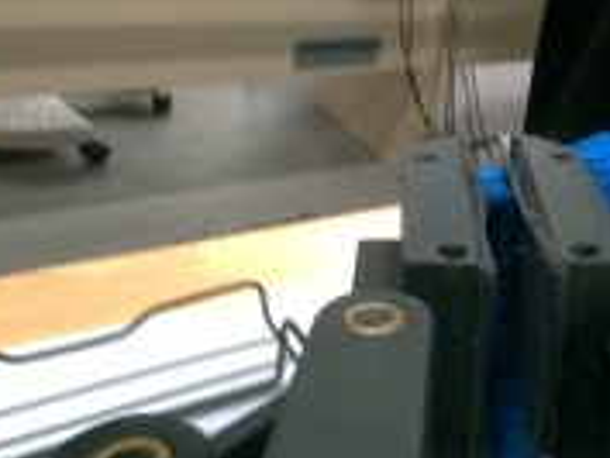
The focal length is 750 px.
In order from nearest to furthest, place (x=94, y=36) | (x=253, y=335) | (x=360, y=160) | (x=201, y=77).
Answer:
(x=253, y=335) < (x=94, y=36) < (x=201, y=77) < (x=360, y=160)

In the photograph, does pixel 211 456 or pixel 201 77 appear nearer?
pixel 211 456

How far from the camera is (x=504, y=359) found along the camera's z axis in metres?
0.09

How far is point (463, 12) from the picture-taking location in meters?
1.64

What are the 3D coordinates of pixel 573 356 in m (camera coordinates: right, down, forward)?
(0.028, 0.013, 0.076)

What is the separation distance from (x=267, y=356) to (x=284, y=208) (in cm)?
128.8

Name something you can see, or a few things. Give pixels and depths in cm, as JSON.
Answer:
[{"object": "wooden desk", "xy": [108, 18], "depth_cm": 136.4}]

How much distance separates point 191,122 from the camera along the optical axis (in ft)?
6.77

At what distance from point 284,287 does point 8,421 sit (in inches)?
6.84

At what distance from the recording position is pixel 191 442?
0.205 feet

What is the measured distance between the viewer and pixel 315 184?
181.6 cm

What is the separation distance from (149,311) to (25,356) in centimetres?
6.9

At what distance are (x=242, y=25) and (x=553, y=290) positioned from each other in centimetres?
146.3

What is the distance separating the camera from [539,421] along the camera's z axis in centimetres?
8.1

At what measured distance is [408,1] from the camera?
1569mm

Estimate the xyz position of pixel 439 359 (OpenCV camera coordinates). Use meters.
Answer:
(0.015, 0.014, 0.080)

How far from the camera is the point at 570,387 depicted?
77mm

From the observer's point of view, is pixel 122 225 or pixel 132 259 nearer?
pixel 132 259
